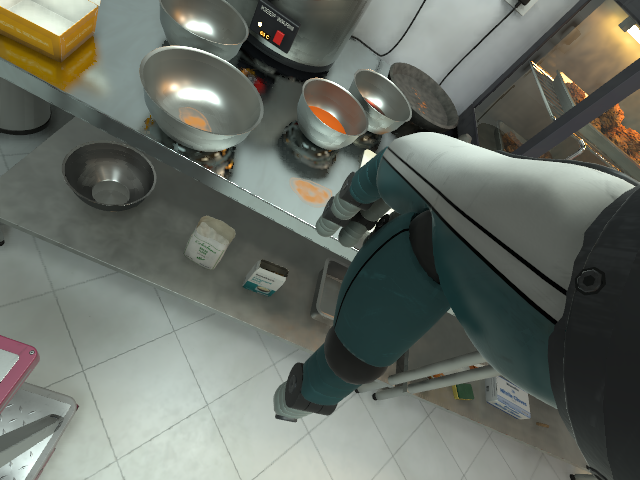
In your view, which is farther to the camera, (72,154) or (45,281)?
(45,281)

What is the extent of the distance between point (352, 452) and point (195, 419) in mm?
663

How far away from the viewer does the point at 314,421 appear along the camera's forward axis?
140.4 cm

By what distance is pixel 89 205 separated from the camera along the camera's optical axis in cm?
107.7

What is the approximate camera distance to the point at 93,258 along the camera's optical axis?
1.07 meters

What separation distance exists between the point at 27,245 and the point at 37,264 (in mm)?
82

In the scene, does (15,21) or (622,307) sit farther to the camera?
(15,21)

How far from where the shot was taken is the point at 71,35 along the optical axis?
0.53m

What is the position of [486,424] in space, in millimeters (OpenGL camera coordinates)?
(740, -820, -1514)

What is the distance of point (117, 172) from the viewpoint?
3.982 ft

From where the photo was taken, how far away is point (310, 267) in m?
1.46

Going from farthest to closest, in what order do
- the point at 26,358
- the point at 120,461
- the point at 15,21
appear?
the point at 120,461
the point at 15,21
the point at 26,358

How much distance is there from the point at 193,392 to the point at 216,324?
0.867ft

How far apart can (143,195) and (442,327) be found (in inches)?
56.63

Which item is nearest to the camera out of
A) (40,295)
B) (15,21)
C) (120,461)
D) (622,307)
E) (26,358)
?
(622,307)

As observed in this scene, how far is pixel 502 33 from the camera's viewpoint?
3.487 feet

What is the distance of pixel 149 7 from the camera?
2.319ft

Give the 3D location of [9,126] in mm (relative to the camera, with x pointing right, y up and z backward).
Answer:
(-1217, 445, -1334)

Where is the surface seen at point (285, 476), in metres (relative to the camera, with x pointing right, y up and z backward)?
(-0.127, -0.873, -1.256)

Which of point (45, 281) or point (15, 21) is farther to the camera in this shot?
point (45, 281)

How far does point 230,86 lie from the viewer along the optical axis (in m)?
0.64

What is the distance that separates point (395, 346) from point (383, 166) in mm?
65

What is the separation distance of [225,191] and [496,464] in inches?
78.54
